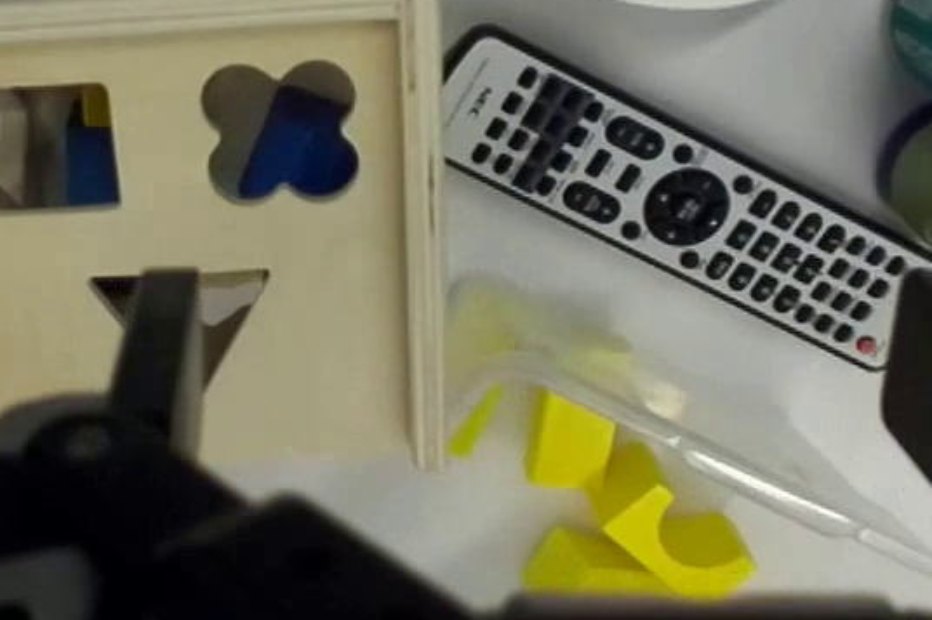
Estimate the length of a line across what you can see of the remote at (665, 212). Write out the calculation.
Physical size ≈ 5.1 cm
Edges: (642, 258), (704, 135)
Size in pixels = √((704 − 642)² + (258 − 135)²) = 138 px
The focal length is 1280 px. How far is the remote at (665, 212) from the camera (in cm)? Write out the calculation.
Distance = focal length × physical size ÷ size in pixels = 1280 × 5.1 ÷ 138 = 47.3 cm
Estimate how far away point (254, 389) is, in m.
0.365
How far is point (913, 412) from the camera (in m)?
0.153
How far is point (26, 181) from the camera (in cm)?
35.7
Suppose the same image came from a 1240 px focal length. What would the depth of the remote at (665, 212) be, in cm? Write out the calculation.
Distance = focal length × physical size ÷ size in pixels = 1240 × 5.1 ÷ 138 = 45.8 cm
